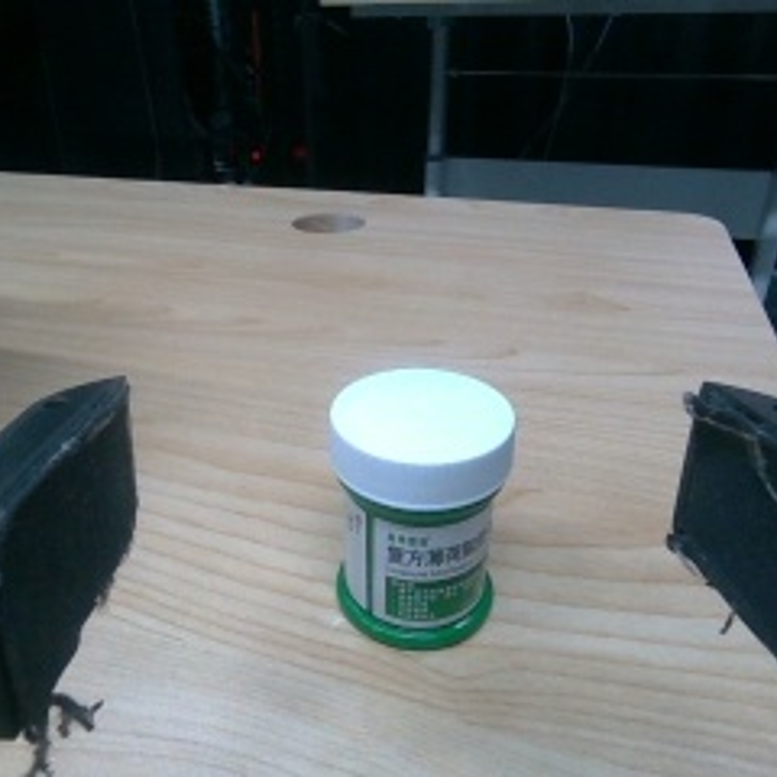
For a two-finger grasp, how wide is the small round container?
=> 1.2 in
Work out how far the small round container is from the camera's viewpoint.
=> 6.0 in
What's the physical length of the small round container?
=> 2.6 in
